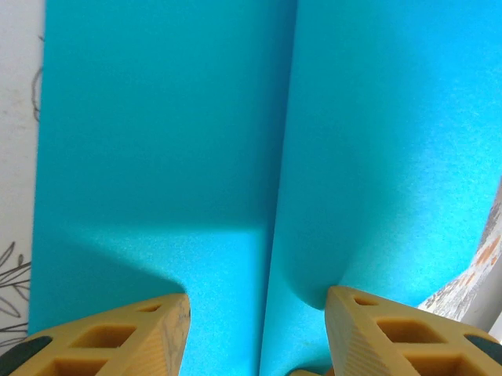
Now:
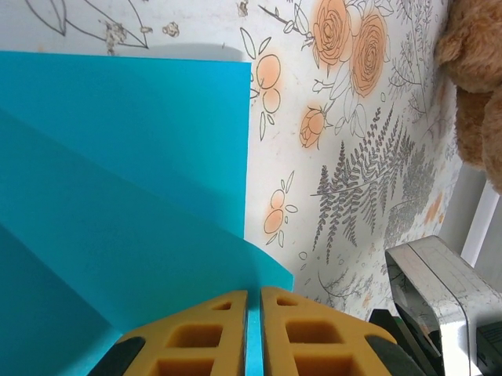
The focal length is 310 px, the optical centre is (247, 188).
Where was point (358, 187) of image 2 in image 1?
hidden
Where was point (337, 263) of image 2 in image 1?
hidden
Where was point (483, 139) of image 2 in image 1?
out of view
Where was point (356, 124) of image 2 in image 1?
hidden
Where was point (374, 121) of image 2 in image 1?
hidden
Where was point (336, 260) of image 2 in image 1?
hidden
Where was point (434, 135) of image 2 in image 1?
out of view
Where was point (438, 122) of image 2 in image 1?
out of view
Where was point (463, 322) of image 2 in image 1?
out of view
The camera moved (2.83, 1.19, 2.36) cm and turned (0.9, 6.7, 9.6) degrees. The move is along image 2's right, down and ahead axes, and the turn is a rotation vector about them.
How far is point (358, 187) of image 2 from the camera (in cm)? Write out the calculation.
Same point in image 1: hidden, so can't triangulate
Estimated depth ~ 19.4 cm
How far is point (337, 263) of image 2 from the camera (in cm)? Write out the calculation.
Same point in image 1: hidden, so can't triangulate
Estimated depth ~ 20.6 cm
